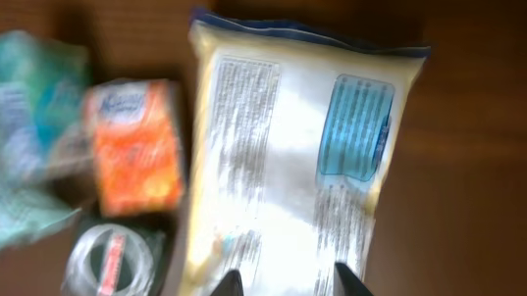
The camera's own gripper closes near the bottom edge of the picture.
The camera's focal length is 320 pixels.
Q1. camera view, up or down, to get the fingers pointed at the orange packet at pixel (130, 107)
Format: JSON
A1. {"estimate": "up"}

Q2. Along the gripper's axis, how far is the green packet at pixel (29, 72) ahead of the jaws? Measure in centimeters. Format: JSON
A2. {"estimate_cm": 10.3}

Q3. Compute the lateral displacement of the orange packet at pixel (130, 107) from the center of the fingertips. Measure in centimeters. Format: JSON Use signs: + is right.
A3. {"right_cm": -8.9}

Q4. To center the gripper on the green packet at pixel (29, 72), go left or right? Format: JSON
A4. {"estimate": "left"}

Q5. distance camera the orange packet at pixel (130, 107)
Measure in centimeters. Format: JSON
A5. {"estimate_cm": 18.9}

